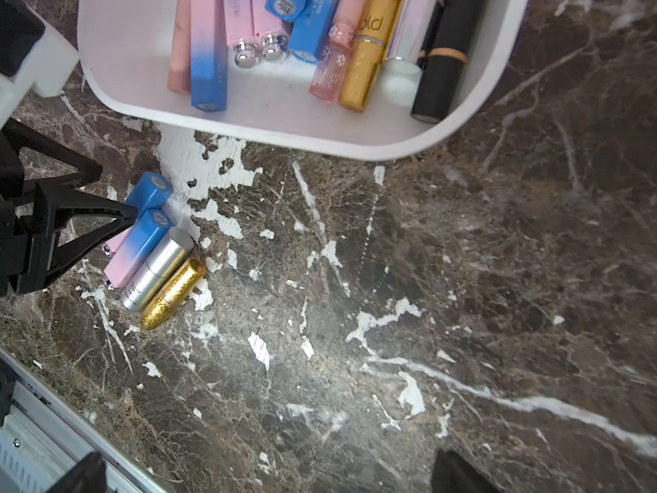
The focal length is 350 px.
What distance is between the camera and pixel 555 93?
204 millimetres

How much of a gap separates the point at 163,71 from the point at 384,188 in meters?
0.189

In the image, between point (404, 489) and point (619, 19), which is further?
point (404, 489)

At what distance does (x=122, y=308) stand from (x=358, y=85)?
0.852 feet

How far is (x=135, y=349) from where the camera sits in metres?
0.289

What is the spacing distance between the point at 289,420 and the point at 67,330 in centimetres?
24.1

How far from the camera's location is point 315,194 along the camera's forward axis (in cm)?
23.9

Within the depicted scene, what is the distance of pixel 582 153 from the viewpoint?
20.4 centimetres

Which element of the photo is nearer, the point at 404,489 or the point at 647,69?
the point at 647,69

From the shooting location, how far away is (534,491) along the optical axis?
8.80 inches

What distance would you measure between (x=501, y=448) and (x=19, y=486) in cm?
48.7

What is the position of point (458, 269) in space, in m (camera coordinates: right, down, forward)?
(0.074, 0.013, 0.222)

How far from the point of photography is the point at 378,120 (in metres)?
0.218

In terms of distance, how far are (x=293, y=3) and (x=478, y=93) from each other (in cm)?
12.1

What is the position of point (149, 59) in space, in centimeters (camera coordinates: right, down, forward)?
(-13.9, -13.5, 24.7)

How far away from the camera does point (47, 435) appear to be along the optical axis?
1.079ft

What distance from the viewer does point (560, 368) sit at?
0.215 m

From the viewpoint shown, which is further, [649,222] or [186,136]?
[186,136]

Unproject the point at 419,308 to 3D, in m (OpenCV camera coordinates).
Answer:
(0.054, 0.036, 0.230)

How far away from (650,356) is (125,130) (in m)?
0.370

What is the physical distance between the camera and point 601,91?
20.0cm
